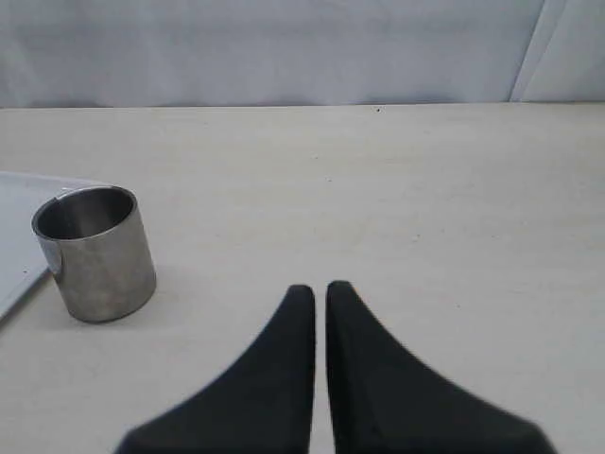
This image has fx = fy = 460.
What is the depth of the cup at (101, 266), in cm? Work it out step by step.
Physical size ~ 10.3 cm
Edges: (76, 189), (118, 316)
Apparent size = sqrt((118 - 76)**2 + (316 - 189)**2) = 134 px
Distance from the camera = focal length * physical size / apparent size = 460 * 10.3 / 134 = 35.4 cm
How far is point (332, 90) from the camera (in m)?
0.683
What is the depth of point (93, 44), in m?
0.650
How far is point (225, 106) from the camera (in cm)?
69.5
